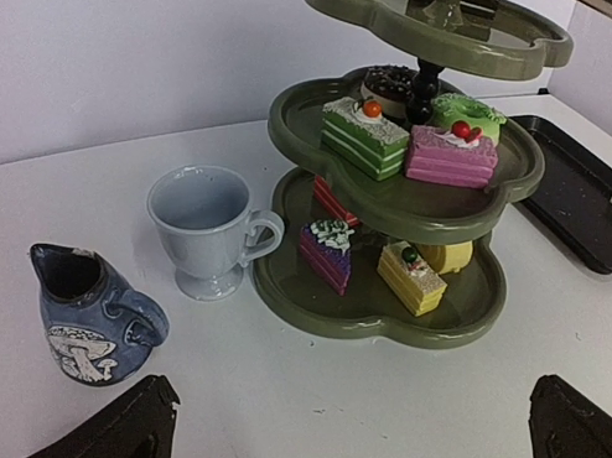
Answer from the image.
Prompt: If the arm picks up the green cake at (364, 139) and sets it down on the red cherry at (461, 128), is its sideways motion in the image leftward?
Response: no

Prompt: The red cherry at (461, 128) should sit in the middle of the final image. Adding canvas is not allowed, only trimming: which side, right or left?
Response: left

